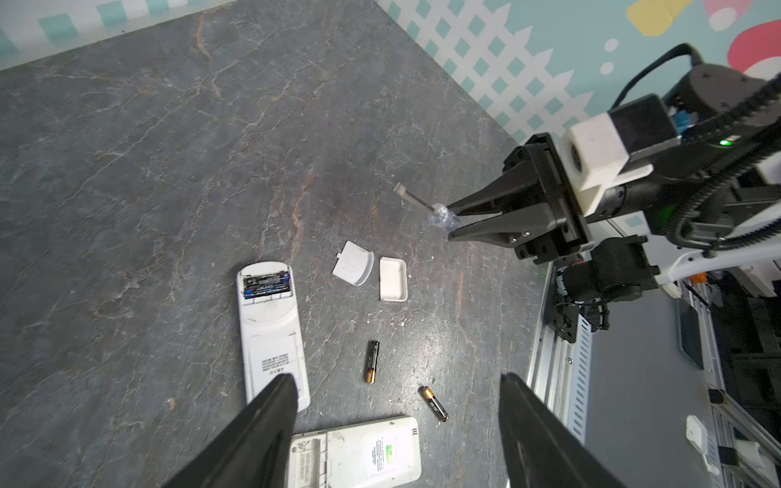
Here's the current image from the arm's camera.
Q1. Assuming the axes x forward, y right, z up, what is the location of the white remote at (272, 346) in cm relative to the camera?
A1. (27.6, -12.4, -10.4)

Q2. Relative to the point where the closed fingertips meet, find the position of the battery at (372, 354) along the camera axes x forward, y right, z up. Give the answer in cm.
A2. (23.0, -2.6, -8.1)

